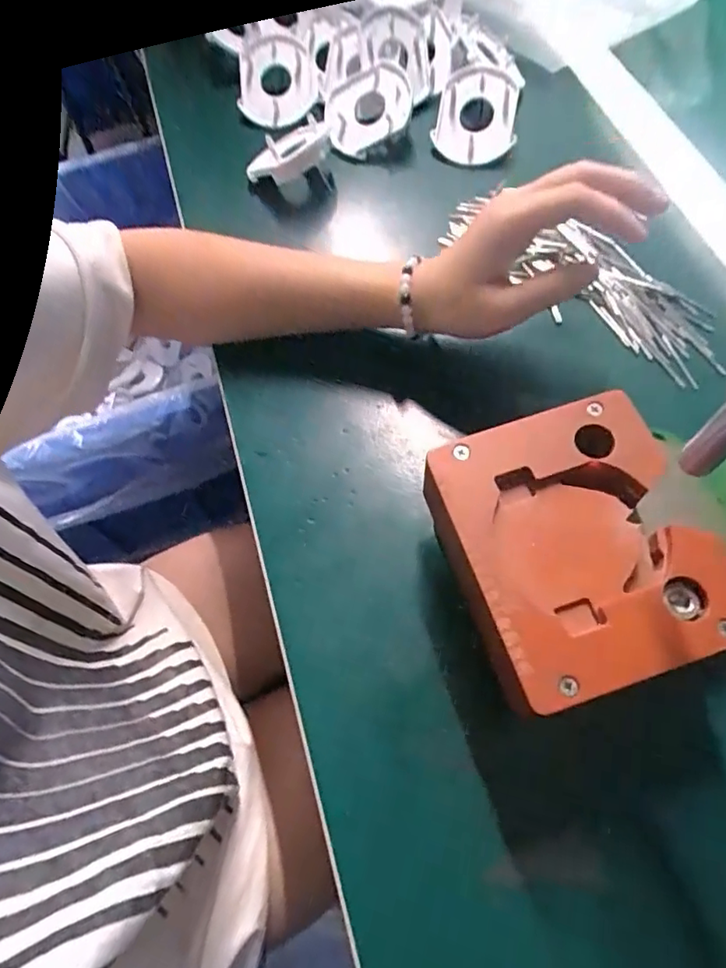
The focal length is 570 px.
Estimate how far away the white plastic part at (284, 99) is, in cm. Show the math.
Endpoints: (277, 32), (276, 130)
Physical size ≈ 7.9 cm
Size in the image = √((277 − 276)² + (130 − 32)²) = 98 px
Depth = focal length × physical size ÷ size in the image = 570 × 7.9 ÷ 98 = 45.9 cm
